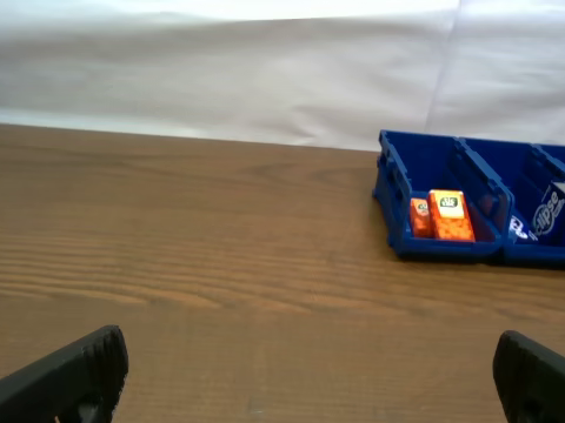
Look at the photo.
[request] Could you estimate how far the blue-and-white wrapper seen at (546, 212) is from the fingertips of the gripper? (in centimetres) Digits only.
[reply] 41.1
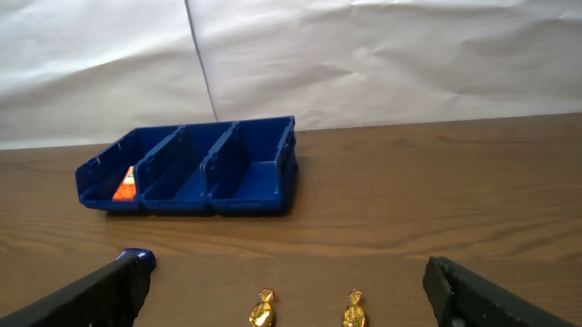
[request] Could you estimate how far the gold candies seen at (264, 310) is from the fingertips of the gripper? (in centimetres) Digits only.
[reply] 19.4
